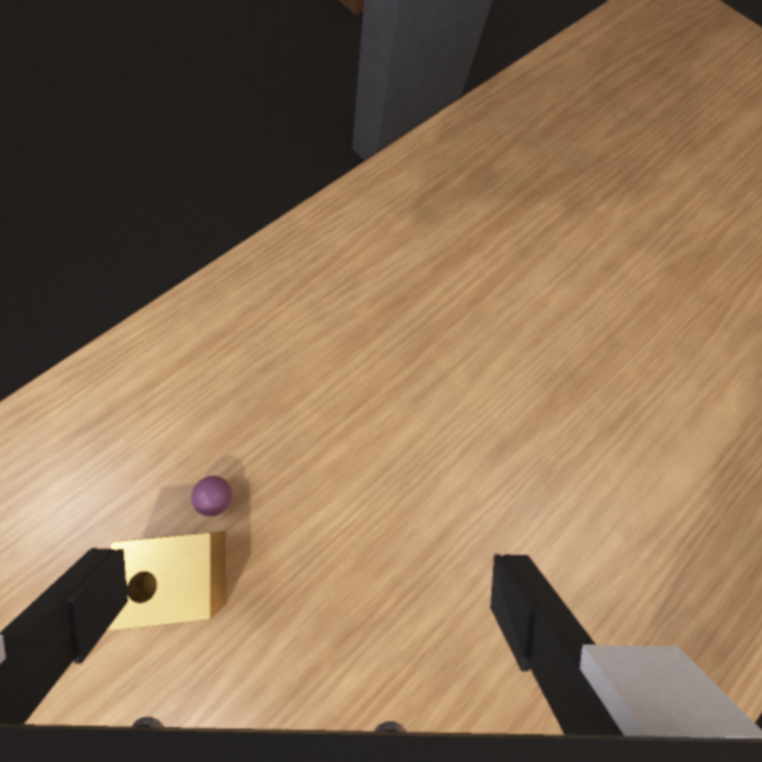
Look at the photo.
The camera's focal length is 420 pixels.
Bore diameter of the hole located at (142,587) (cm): 2.5
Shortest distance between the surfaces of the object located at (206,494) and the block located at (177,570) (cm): 1.5
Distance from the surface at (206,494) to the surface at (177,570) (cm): 7.0
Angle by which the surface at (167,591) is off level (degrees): 0
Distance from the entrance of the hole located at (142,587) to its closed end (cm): 3.4
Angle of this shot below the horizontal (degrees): 70
